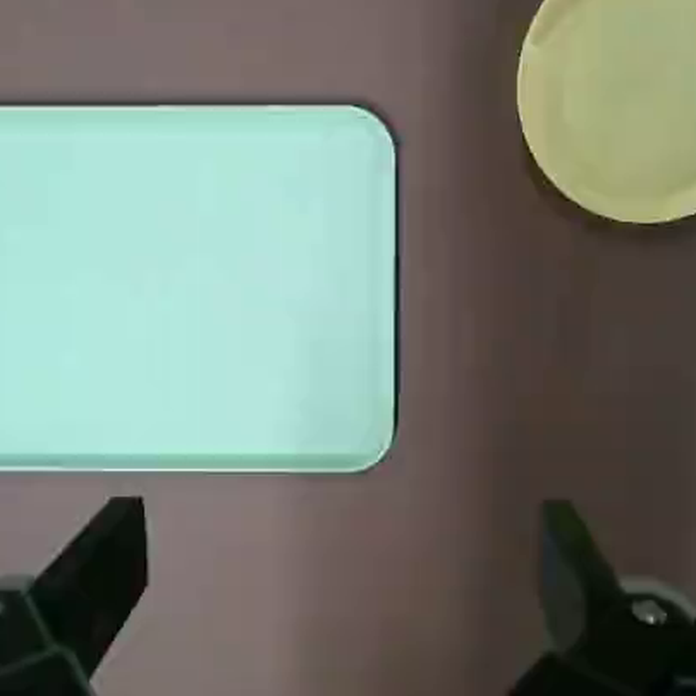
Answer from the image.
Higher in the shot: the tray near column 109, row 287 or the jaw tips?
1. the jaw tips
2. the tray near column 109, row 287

2

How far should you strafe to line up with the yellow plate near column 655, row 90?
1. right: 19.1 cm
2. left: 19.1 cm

1

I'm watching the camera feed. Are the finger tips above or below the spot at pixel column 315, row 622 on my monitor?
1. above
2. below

1

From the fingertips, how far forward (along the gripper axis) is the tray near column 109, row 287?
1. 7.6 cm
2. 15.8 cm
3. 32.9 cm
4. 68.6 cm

3

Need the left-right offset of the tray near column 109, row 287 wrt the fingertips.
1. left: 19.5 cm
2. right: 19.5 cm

1

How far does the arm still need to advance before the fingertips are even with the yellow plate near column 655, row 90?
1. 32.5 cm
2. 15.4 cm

1

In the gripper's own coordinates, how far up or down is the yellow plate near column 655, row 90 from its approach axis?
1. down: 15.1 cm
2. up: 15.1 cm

2

